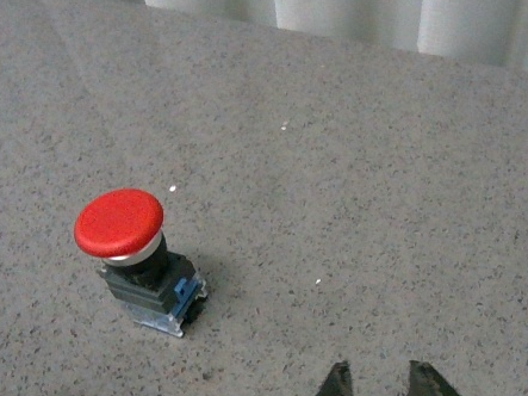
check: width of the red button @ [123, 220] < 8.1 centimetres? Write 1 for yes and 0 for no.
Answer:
1
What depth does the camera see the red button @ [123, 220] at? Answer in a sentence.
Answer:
Relative to the camera, the red button @ [123, 220] sits at a depth of 212 millimetres.
